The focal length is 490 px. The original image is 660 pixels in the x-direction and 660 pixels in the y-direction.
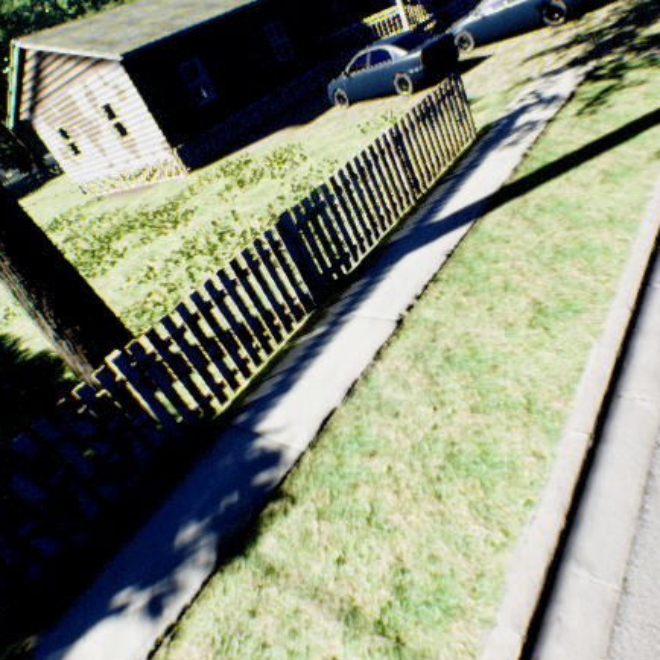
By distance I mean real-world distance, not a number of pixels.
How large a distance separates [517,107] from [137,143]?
15315 millimetres

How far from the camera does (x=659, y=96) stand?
6.88 meters

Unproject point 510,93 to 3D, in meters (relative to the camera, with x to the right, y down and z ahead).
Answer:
(3.98, -5.23, 10.09)

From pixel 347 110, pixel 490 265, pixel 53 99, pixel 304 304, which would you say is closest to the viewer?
pixel 490 265

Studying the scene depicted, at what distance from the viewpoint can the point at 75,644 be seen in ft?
12.8

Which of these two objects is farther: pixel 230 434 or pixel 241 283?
pixel 241 283

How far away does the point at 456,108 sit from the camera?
8.39m

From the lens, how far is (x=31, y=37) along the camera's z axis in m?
18.3

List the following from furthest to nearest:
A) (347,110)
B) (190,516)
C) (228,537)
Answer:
(347,110) > (190,516) > (228,537)

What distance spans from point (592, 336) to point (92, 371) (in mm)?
5540

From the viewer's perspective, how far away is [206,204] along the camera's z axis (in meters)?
13.5

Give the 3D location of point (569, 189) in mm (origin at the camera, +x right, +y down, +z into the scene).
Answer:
(3037, -1794, 5892)

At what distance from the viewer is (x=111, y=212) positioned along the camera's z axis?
18.6m

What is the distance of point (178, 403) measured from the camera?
16.7 feet

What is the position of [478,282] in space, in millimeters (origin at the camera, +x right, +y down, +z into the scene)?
(1617, -540, 5198)

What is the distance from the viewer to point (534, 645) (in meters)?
2.73

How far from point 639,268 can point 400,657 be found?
3692mm

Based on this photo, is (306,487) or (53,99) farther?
(53,99)

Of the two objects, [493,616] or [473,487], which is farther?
[473,487]

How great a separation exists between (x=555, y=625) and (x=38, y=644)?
12.2 feet

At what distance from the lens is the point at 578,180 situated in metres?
5.97

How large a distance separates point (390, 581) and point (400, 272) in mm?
3682

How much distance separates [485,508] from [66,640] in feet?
10.6
